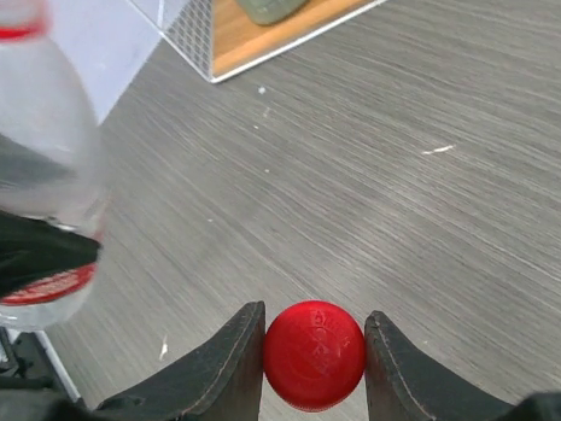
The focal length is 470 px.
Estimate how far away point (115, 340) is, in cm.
46.0
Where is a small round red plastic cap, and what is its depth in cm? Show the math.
Location: (314, 352)
Opposite edges: (314, 300), (314, 411)
Size in pixels = 411 − 300 = 111 px
Physical size ≈ 3.2 cm
Depth = focal length × physical size ÷ size in pixels = 470 × 3.2 ÷ 111 = 13.5 cm
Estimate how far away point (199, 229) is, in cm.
45.3
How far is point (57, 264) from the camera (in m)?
0.233
